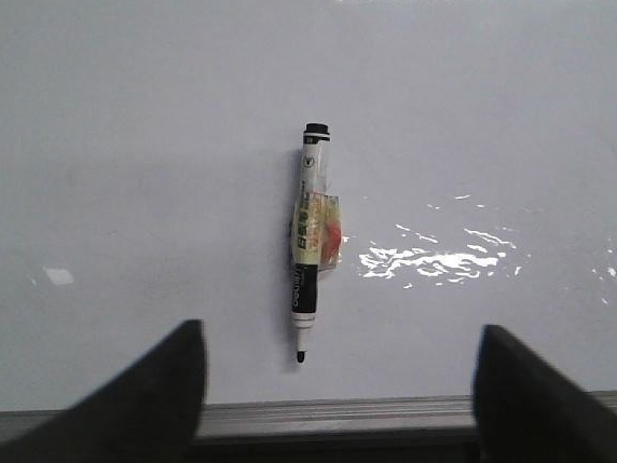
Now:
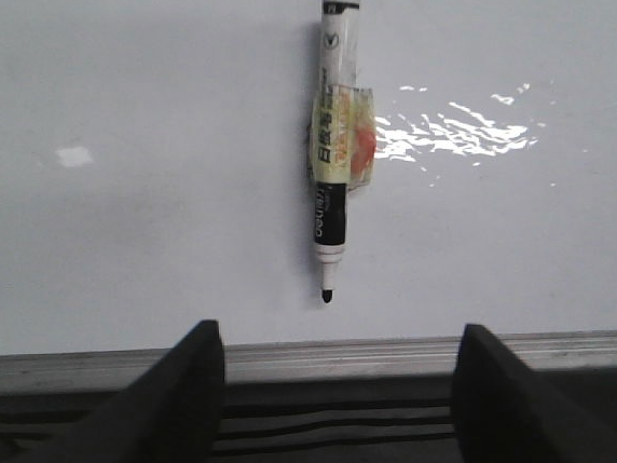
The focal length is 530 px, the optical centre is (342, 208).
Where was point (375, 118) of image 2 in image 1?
[340, 219]
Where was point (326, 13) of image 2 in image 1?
[305, 143]
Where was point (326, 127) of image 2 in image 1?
[303, 222]
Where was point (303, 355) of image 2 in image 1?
[279, 413]
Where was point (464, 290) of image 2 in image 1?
[412, 357]
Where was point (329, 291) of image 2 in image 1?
[302, 353]
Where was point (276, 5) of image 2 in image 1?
[270, 138]
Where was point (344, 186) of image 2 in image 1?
[316, 267]
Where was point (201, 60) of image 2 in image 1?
[212, 174]
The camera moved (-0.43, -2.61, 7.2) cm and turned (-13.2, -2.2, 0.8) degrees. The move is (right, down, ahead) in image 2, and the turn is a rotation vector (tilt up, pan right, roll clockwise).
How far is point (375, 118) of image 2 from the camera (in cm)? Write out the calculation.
In image 1: (340, 219)
Lens distortion: small
Without the rotation = (340, 219) rotated by (13.2, 2.2, -0.8) degrees = (360, 95)
Shift in y = 95 - 118 = -23 px
Pixels from centre = 95 - 208 = -113 px
Depth = (focal length · move down - pixels from centre · move ahead) / shift = (530 · (-2.61) - (-113) · 7.2) / (-23) = (-1383.3 - (-813.6)) / (-23) = -569.7 / (-23) = 24.8 cm
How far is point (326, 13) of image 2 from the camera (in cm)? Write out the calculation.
In image 1: (305, 143)
Lens distortion: small
Without the rotation = (305, 143) rotated by (13.2, 2.2, -0.8) degrees = (322, 14)
Shift in x = 322 - 326 = -4 px, too small to triangulate
Depth by eye ≈ 20.8 cm
